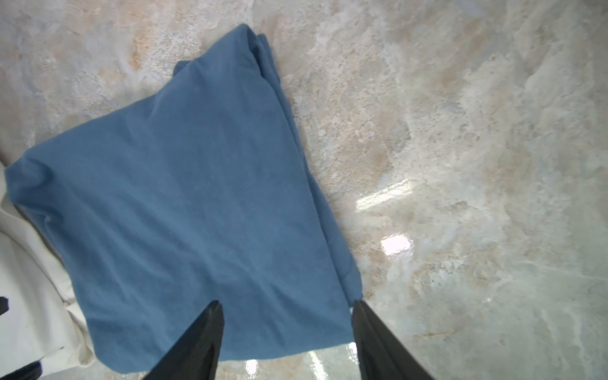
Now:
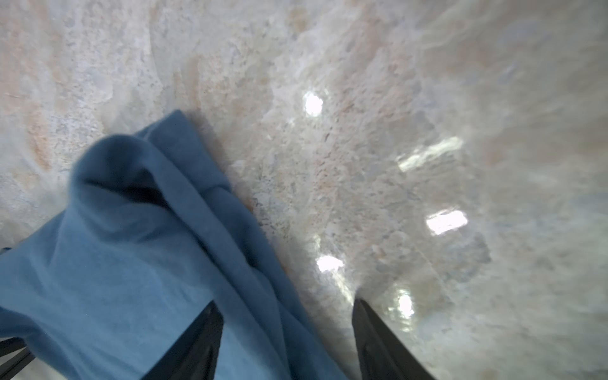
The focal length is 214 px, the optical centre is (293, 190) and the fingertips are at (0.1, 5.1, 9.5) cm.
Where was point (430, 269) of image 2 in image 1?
[383, 144]
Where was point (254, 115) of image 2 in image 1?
[303, 49]
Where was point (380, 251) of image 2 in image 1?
[359, 134]
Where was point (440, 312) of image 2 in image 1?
[386, 173]
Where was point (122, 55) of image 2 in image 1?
[233, 5]
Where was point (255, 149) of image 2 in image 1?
[300, 68]
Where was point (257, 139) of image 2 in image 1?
[302, 63]
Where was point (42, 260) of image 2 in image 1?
[140, 117]
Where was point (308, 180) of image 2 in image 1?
[326, 89]
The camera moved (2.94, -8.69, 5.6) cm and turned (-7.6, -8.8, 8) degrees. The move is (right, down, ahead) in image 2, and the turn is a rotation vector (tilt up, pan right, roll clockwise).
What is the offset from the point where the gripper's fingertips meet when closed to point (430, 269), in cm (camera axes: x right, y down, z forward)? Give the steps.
In image 1: (383, 144)
Lens distortion: small
Without the rotation = (383, 144) rotated by (7.6, 8.8, -8) degrees = (419, 92)
Disparity in y = 92 - 269 = -177 px
Pixels from centre = 92 - 190 = -98 px
Depth = (focal length * move down - pixels from centre * move ahead) / disparity = (214 * (-8.69) - (-98) * 5.6) / (-177) = (-1859.66 - (-548.8)) / (-177) = -1310.86 / (-177) = 7.4 cm
Right of the camera = (x - centre x) * depth / focal length = (430 - 293) * 7.4 / 214 = 4.7 cm
Down from the camera = (y - centre y) * depth / focal length = (269 - 190) * 7.4 / 214 = 2.7 cm
From the fingertips = (right, down, depth) - fingertips = (4.7, 2.7, 7.4) - (0.1, 5.1, 9.5) = (4.6, -2.4, -2.1) cm
Between the fingers? no
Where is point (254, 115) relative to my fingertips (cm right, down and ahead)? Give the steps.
In image 1: (303, 49)
Lens distortion: small, but non-square pixels can throw off triangulation
Depth ≈ 7.8 cm
Right of the camera ≈ -1.4 cm
Down from the camera ≈ -2.5 cm
From the fingertips = (right, down, depth) - fingertips = (-1.4, -2.5, 7.8) - (0.1, 5.1, 9.5) = (-1.5, -7.6, -1.7) cm
Between the fingers? no
